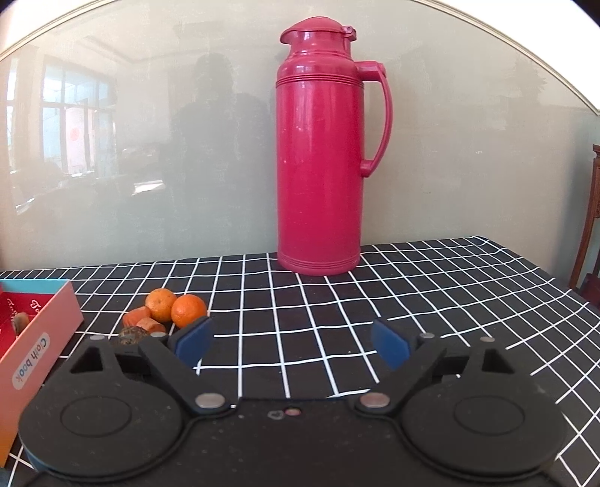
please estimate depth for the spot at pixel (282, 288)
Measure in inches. 14.3 in
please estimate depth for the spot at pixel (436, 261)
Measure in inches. 17.1 in
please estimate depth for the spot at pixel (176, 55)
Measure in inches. 13.9 in
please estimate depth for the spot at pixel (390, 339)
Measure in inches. 4.1 in
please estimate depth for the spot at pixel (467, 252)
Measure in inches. 18.3 in
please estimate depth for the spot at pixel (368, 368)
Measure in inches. 9.0 in
